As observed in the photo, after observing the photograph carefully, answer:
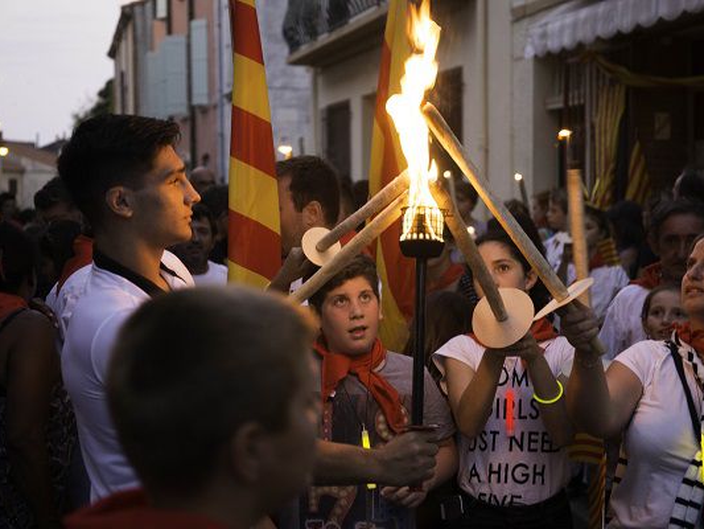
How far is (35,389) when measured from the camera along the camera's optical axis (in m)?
4.06

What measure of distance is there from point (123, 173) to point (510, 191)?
1131cm

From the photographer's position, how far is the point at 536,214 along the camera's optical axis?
11331 millimetres

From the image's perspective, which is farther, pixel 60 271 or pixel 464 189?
pixel 464 189

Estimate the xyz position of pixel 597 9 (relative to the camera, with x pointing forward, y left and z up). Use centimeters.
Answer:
(1093, -224, 232)

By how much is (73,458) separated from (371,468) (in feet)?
6.00

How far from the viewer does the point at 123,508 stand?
6.02 ft

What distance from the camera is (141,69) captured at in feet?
166

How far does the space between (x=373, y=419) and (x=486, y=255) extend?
2.87 feet

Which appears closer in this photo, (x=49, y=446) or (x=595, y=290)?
(x=49, y=446)

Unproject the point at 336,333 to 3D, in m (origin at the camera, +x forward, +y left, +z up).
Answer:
(4.00, 0.05, -0.23)

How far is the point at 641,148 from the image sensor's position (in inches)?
461

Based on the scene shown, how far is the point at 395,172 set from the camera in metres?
6.02

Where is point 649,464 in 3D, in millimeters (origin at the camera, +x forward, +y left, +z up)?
(3707, -920, -620)

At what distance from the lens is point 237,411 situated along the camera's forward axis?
68.5 inches

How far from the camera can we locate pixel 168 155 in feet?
10.4

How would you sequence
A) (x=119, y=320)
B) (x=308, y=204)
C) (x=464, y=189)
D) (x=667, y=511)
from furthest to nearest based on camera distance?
(x=464, y=189), (x=308, y=204), (x=667, y=511), (x=119, y=320)

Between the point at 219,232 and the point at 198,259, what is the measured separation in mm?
1104

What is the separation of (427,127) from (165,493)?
127 cm

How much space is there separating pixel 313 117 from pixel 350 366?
19.5 metres

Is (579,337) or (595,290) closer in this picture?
(579,337)

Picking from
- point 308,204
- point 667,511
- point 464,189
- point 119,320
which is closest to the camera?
point 119,320

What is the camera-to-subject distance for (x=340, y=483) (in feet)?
9.95
